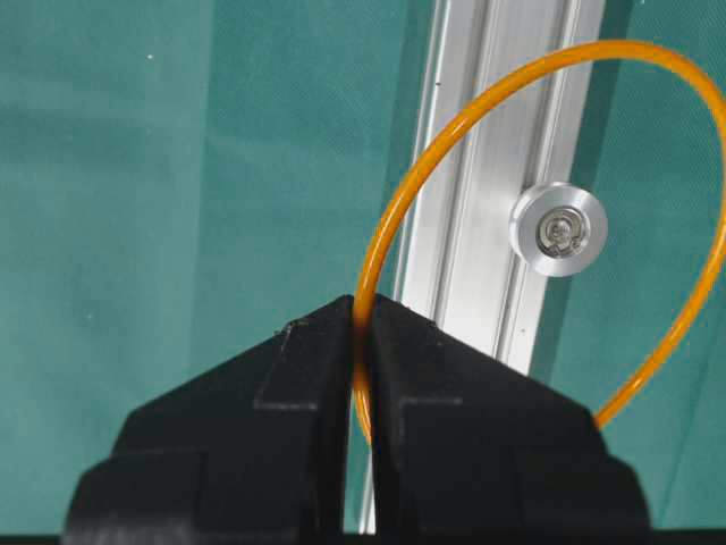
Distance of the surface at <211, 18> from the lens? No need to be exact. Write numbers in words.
twenty-nine centimetres
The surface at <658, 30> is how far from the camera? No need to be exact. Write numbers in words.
thirty centimetres
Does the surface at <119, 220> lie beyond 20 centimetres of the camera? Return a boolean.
true
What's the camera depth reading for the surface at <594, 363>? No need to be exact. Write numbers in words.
thirty-six centimetres
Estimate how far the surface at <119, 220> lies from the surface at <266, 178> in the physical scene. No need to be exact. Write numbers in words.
seven centimetres
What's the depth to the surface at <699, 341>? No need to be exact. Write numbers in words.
thirty-six centimetres
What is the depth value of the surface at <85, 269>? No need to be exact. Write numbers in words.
thirty-two centimetres
